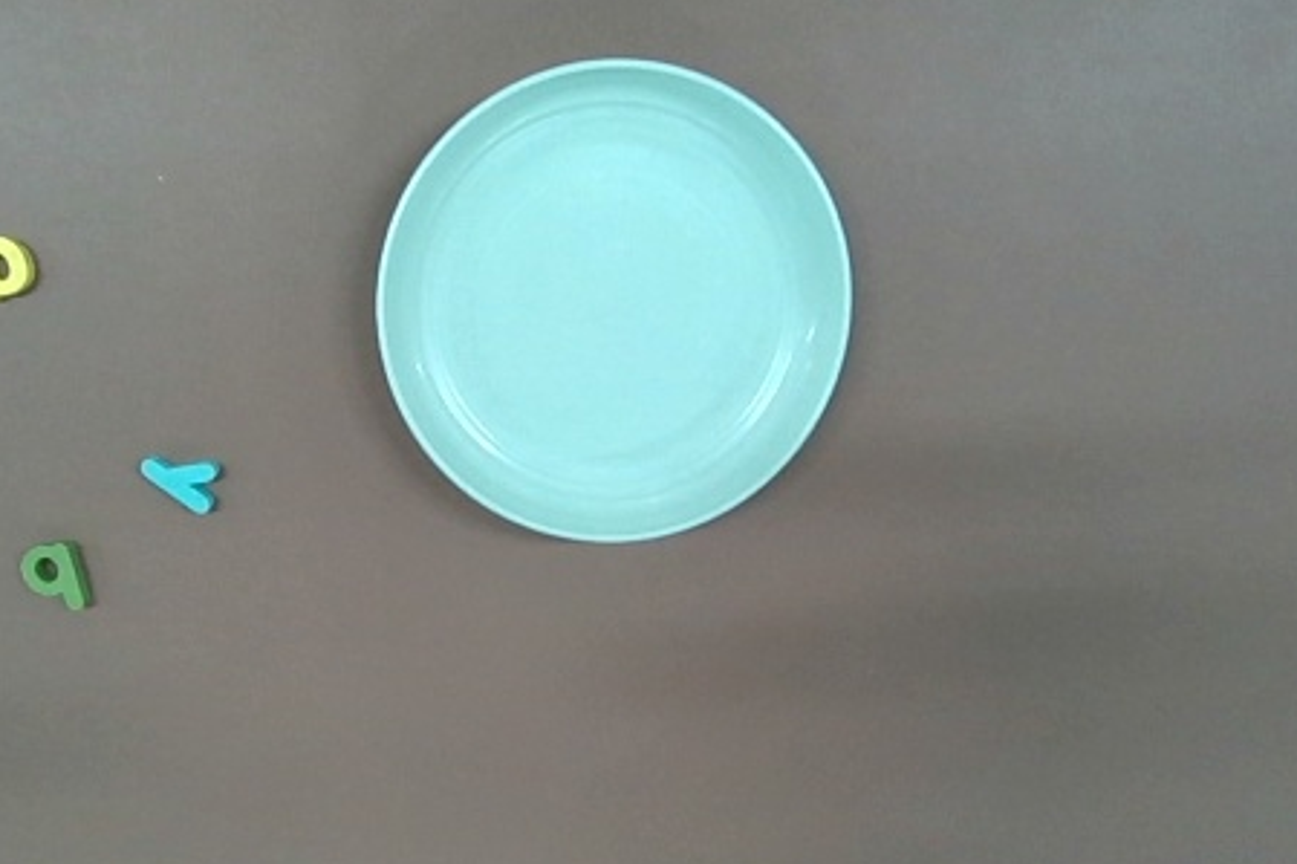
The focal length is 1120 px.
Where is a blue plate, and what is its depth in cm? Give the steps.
Position in the image: (619, 281)
Endpoints: (615, 62), (615, 541)
Size in pixels = 541 - 62 = 479 px
Physical size ≈ 19.9 cm
Depth = focal length * physical size / size in pixels = 1120 * 19.9 / 479 = 46.5 cm
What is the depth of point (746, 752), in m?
0.550
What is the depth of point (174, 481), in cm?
49.8
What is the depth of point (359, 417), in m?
0.500
